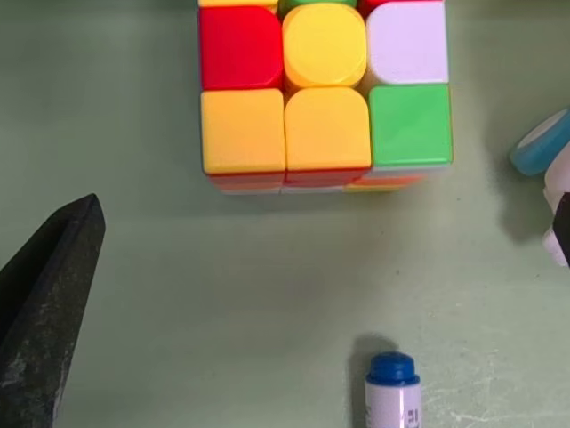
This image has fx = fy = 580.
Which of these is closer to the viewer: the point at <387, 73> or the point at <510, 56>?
the point at <387, 73>
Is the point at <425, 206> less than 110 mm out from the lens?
no
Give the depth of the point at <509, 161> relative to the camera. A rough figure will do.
184 mm
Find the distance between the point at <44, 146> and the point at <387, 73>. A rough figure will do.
111 mm
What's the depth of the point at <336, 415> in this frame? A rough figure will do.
177 mm
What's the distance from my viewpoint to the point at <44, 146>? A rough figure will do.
179 mm
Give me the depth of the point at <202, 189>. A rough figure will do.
180 mm
